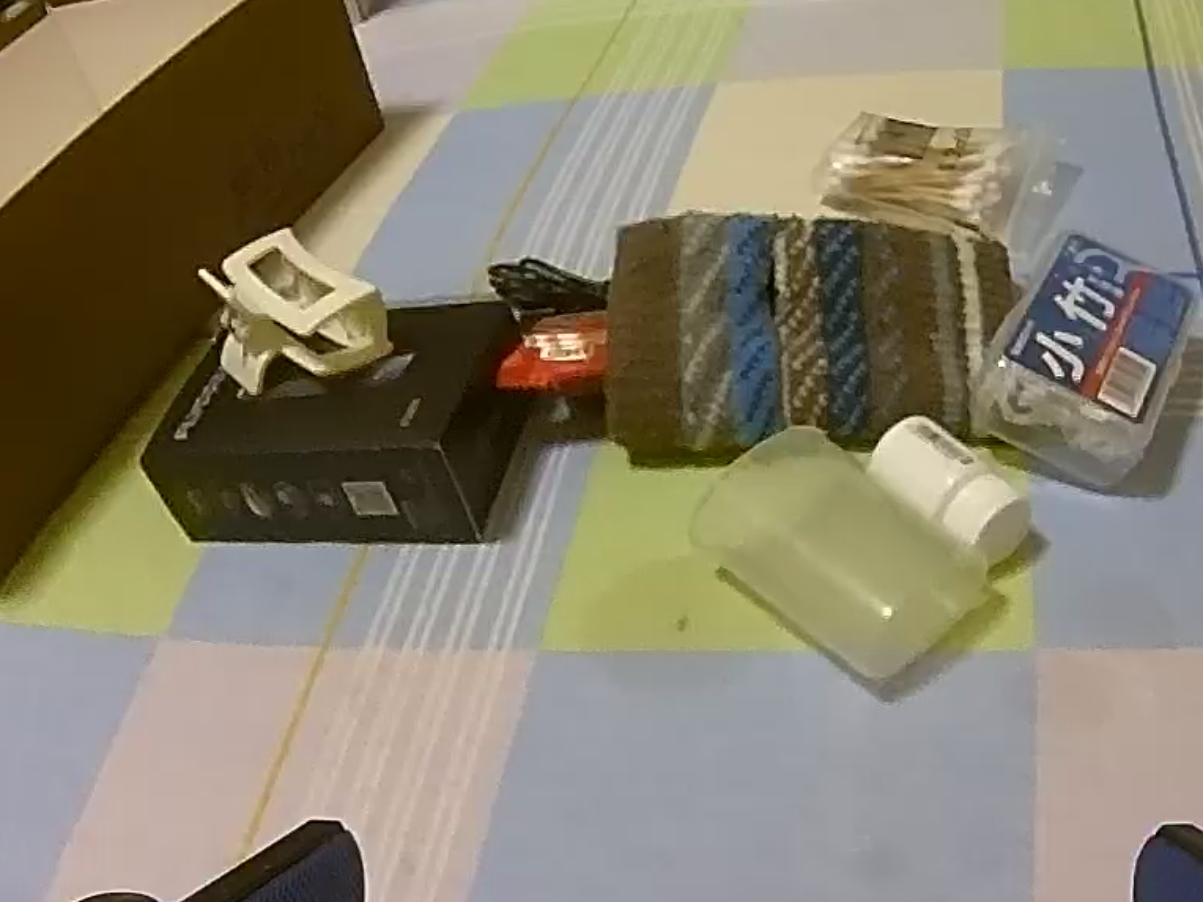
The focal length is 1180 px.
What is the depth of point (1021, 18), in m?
0.572
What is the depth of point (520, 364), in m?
0.393
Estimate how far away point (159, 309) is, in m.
0.468
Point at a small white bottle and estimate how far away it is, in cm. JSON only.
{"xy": [951, 487], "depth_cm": 33.9}
